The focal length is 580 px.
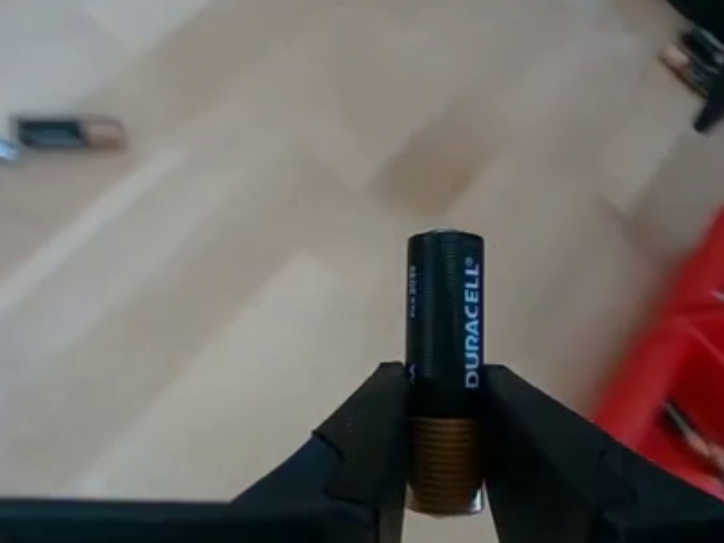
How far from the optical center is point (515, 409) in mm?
83

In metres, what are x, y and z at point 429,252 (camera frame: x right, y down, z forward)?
(0.012, -0.003, 0.104)

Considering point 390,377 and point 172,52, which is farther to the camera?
point 172,52

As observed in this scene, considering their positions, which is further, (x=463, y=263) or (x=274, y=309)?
(x=274, y=309)

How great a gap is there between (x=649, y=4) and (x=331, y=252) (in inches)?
13.18

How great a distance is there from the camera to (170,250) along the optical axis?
304mm

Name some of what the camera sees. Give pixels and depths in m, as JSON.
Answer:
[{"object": "black-and-copper battery", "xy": [446, 365], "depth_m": 0.099}]

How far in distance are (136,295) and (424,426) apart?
0.759 ft

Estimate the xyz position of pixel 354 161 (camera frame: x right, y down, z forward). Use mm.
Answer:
(-4, -65, 346)

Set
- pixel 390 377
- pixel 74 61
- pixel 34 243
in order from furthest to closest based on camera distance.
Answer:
pixel 74 61 > pixel 34 243 > pixel 390 377

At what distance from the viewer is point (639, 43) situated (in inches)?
17.14

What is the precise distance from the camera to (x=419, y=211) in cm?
34.8

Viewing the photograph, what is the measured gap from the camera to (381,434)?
7.5cm

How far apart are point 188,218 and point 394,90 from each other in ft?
0.501

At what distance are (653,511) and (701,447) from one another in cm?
34.6

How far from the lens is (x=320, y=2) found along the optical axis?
37.2 centimetres

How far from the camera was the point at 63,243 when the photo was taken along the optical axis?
291 mm

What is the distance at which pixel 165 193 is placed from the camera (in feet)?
1.023
